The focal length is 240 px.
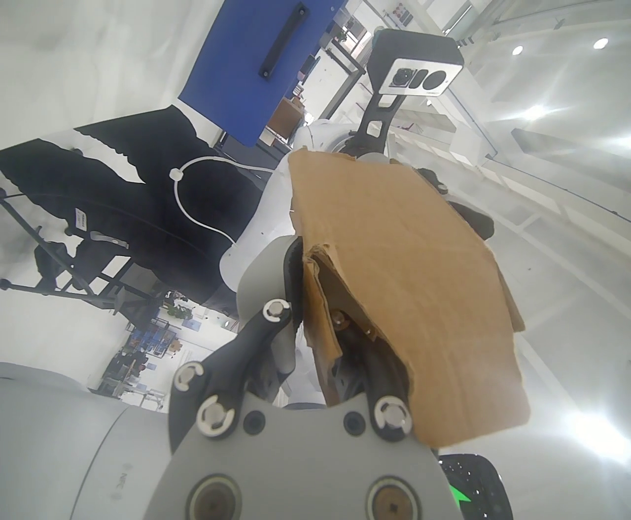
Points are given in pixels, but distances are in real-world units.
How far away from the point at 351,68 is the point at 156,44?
6.714 ft

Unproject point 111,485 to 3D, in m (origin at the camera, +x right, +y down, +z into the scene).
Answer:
(-0.226, 0.261, 0.242)

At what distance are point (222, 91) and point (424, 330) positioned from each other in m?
0.552

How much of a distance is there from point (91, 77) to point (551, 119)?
639.9 cm

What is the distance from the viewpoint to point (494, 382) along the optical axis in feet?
0.201

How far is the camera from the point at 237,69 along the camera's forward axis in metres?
0.428

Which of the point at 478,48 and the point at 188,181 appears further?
the point at 478,48

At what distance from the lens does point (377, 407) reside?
0.189ft

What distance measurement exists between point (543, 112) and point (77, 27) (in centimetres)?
650.6

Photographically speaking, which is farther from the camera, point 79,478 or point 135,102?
point 135,102

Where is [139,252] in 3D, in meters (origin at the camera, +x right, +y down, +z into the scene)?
(-0.489, -0.023, 0.675)

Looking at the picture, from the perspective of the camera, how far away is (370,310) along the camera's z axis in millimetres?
70

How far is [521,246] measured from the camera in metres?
4.564

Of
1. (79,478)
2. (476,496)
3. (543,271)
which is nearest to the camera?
(79,478)

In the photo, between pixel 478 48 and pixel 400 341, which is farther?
pixel 478 48

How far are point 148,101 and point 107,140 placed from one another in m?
0.449

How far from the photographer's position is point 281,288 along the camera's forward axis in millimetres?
96

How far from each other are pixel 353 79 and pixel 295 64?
1.325m

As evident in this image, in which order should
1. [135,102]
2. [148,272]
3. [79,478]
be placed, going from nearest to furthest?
[79,478] → [135,102] → [148,272]

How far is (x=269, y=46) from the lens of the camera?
0.414m

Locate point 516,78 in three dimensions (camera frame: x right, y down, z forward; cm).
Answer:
(425.2, -366.9, 430.4)

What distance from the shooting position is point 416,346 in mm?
65

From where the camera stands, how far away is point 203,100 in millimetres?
451
